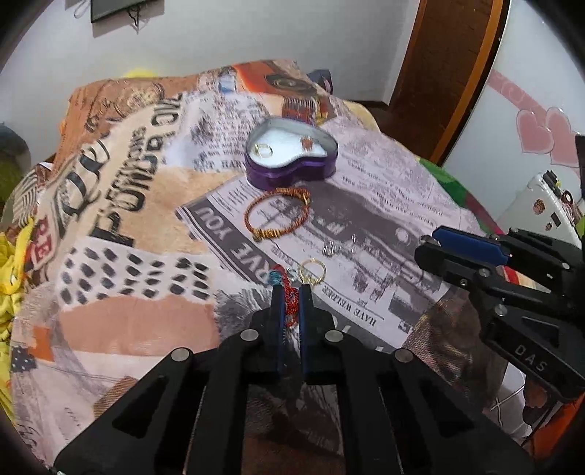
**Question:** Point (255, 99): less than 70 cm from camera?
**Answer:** Yes.

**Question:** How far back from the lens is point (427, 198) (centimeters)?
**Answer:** Estimated at 23.5 cm.

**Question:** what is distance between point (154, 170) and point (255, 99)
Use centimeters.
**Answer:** Around 19.6 cm.

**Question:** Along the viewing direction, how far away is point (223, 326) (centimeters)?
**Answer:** The depth is 11.4 cm.

